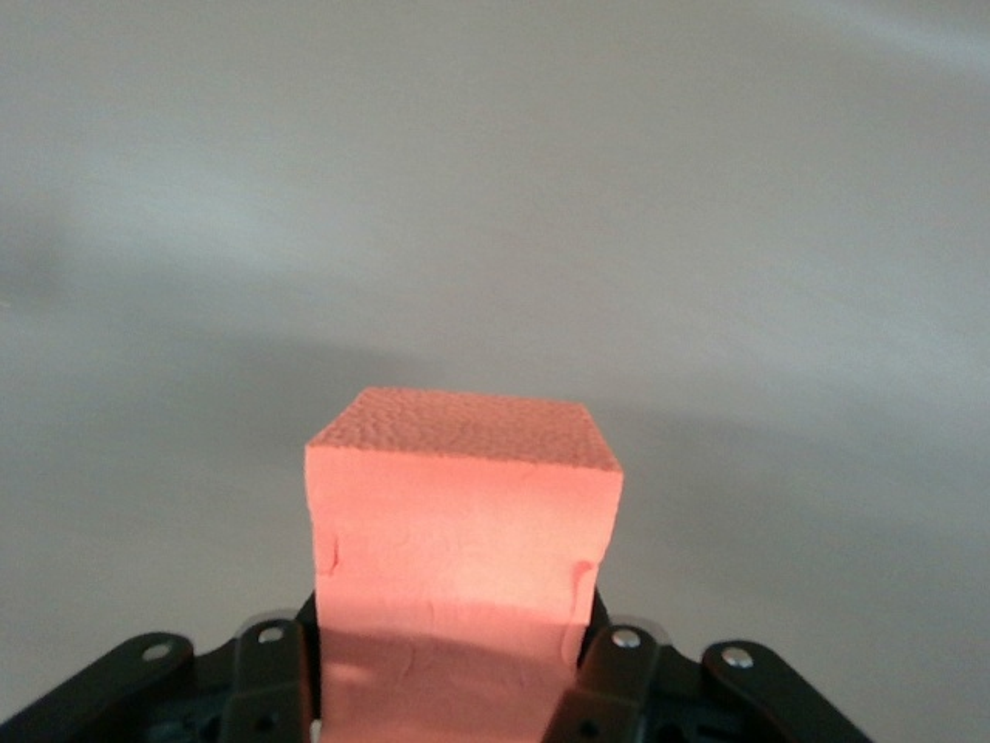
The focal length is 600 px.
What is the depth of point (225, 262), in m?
0.332
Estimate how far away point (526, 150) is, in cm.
31.6
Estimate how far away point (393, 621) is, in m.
0.117
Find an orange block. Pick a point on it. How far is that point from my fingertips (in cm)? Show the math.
Where the fingertips would meet: at (462, 604), depth: about 16.4 cm
Orange block: at (461, 510), depth: about 11.2 cm
Ahead = object depth - fingertip depth = 11.2 - 16.4 = -5.2 cm
Right of the fingertips: about 0.3 cm
Down from the fingertips: about -3.8 cm
Distance = sqrt(ahead^2 + right^2 + down^2) = sqrt((-5.2)^2 + 0.3^2 + (-3.8)^2) = 6.4 cm
